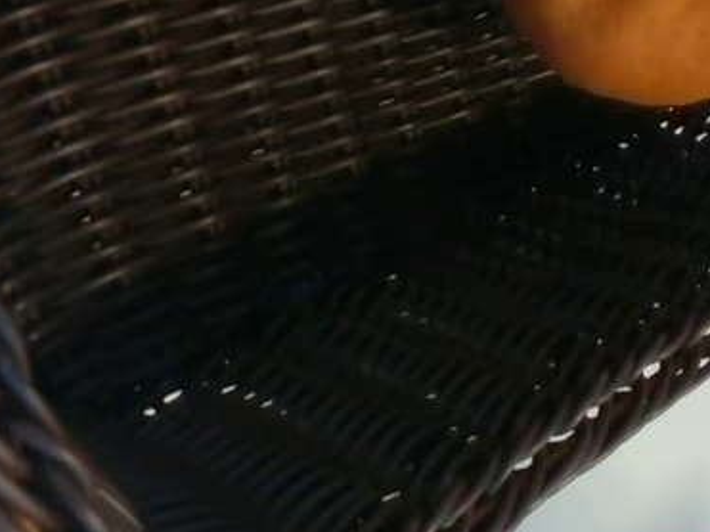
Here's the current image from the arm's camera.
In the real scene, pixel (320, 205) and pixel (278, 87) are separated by 1.1 inches, point to point.
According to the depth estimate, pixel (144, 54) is 7.5 inches from the camera.
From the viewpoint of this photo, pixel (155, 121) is 7.6 inches away.
